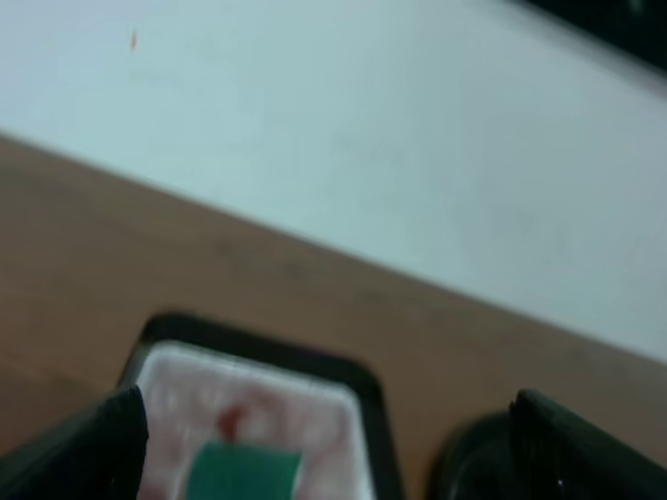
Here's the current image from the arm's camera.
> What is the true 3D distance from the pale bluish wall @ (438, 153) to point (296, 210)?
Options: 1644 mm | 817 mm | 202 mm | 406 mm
202 mm
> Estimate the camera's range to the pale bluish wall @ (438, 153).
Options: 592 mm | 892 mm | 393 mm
592 mm
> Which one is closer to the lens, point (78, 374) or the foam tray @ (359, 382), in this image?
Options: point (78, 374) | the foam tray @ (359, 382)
point (78, 374)
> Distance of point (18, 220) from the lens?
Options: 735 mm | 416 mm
416 mm
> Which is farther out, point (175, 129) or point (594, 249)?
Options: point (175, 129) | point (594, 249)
point (594, 249)
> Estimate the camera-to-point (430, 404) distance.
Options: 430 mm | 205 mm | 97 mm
430 mm
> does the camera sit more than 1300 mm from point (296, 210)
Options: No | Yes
No
